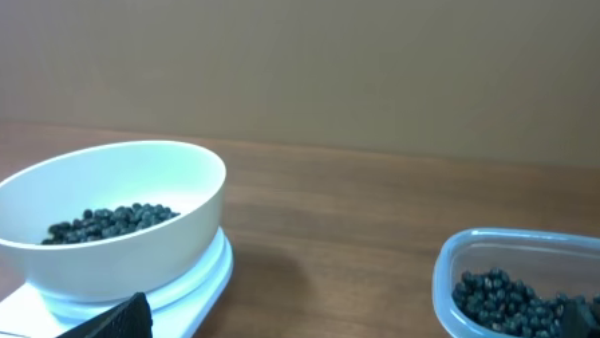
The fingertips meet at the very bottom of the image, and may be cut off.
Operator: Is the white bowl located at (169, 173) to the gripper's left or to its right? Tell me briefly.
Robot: From what I can see, left.
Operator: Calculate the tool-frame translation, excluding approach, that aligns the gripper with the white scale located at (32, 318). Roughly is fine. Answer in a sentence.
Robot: Shift 24 cm to the left and 16 cm down.
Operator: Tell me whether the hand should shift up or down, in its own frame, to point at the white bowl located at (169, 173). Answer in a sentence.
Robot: For pointing at the white bowl located at (169, 173), the required vertical shift in the tool frame is down.
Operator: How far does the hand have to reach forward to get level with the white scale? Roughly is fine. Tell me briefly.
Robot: The white scale: 16 cm.
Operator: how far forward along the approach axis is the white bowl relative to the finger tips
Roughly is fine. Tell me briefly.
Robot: About 29 cm.
